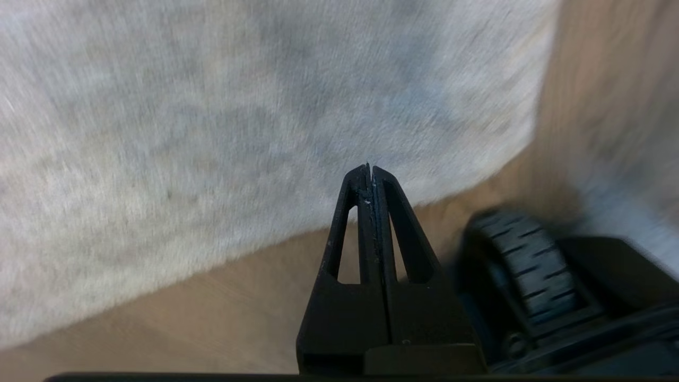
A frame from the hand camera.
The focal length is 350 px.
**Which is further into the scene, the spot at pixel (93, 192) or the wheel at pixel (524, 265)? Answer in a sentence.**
Measured from the camera, the farther of the spot at pixel (93, 192) and the wheel at pixel (524, 265) is the wheel at pixel (524, 265).

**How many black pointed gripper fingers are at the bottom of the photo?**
Two

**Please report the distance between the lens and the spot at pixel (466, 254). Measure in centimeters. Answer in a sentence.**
The estimated depth of the spot at pixel (466, 254) from the camera is 44.0 cm.

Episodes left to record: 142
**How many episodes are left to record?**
142 episodes

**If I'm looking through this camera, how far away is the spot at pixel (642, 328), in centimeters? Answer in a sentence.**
The estimated depth of the spot at pixel (642, 328) from the camera is 30.6 cm.

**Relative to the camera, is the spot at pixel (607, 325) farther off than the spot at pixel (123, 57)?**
yes

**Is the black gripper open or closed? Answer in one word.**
Closed

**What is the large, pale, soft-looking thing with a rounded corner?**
It is a piece of cloth.

